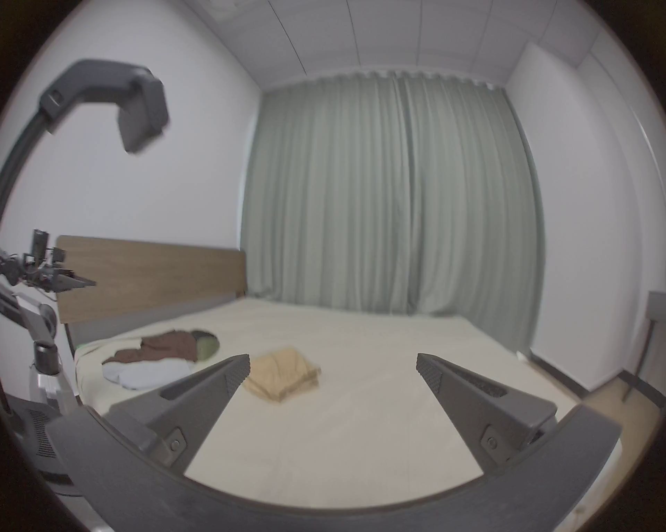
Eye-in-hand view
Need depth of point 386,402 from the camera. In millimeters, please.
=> 428 mm or so.
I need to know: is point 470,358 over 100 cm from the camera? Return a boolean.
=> false
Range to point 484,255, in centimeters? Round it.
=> Looks like 117 cm.
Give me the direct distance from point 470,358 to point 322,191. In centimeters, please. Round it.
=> 152 cm
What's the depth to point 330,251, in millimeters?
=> Depth: 1497 mm.
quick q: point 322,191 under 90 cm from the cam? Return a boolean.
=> false
